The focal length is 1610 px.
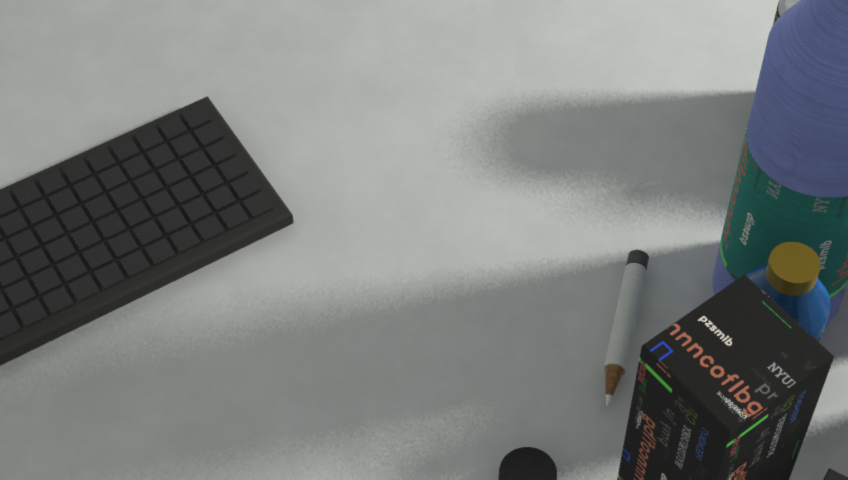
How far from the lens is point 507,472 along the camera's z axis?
998 mm

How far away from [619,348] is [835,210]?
175 millimetres

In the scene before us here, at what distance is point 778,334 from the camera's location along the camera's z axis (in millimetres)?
819

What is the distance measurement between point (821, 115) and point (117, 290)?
1.573 ft

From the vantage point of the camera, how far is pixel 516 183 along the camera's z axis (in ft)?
3.778

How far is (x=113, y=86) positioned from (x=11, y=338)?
0.238 m

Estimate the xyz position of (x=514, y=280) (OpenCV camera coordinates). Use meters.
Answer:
(0.062, 0.028, 1.101)

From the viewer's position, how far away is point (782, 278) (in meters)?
0.941

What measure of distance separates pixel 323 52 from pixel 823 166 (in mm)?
444

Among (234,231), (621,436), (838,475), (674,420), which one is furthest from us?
(234,231)

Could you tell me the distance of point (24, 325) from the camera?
1.065 meters

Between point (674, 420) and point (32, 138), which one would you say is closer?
point (674, 420)

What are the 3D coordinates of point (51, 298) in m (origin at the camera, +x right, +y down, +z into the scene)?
(-0.250, 0.039, 1.076)

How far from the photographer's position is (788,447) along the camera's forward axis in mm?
871

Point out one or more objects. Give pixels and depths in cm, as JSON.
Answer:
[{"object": "marker", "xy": [625, 320], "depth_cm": 106.4}]

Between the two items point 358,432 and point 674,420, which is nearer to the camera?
point 674,420

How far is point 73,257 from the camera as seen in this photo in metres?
1.096

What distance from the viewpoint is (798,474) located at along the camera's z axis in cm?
101.1
